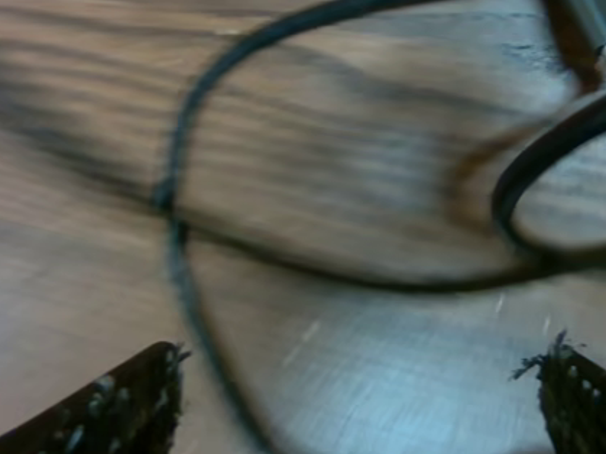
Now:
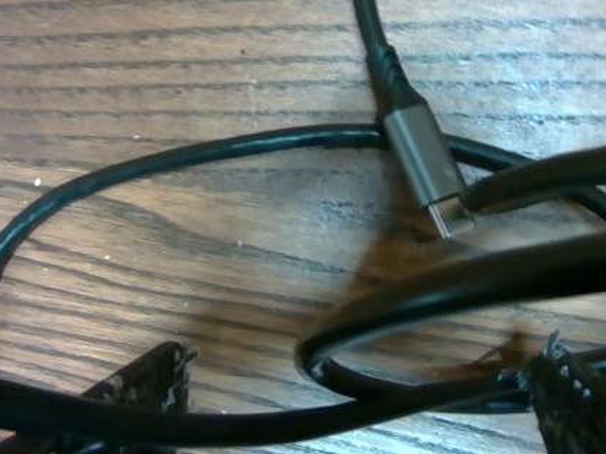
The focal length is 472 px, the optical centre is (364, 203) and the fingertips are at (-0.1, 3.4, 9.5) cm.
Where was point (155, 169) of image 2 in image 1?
[340, 15]
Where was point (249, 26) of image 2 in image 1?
out of view
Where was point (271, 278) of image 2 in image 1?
[450, 120]
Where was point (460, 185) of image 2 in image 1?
out of view
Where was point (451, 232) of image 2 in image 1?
out of view
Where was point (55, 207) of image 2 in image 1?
[247, 53]
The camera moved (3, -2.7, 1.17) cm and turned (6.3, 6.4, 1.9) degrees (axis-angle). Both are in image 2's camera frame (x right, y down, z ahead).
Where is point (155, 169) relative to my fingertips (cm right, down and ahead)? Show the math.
In image 1: (340, 15)
Lens distortion: small
With the camera's turn undone = (340, 15) rotated by (-6.3, -6.4, -1.9) degrees = (283, 73)
Disparity in x = 283 - 155 = 128 px
Pixels from centre = 283 - 364 = -81 px
Depth = (focal length * move right - pixels from centre * move ahead) / disparity = (472 * 3 - (-81) * 1.17) / 128 = (1416 - (-94.77)) / 128 = 1510.77 / 128 = 11.8 cm
Right of the camera = (x - centre x) * depth / focal length = (155 - 364) * 11.8 / 472 = -5.2 cm
Down from the camera = (y - centre y) * depth / focal length = (169 - 203) * 11.8 / 472 = -0.9 cm
From the fingertips = (right, down, depth) - fingertips = (-5.2, -0.9, 11.8) - (-0.1, 3.4, 9.5) = (-5.1, -4.3, 2.3) cm
Between the fingers? no
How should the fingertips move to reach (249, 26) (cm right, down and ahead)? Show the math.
In image 1: out of view, so can't triangulate
Depth by eye: about 11.4 cm
Right of the camera = (x - centre x) * depth / focal length = (249 - 364) * 11.4 / 472 = -2.8 cm
Down from the camera = (y - centre y) * depth / focal length = (26 - 203) * 11.4 / 472 = -4.3 cm
From the fingertips = (right, down, depth) - fingertips = (-2.8, -4.3, 11.4) - (-0.1, 3.4, 9.5) = (-2.7, -7.7, 1.9) cm
Between the fingers? no
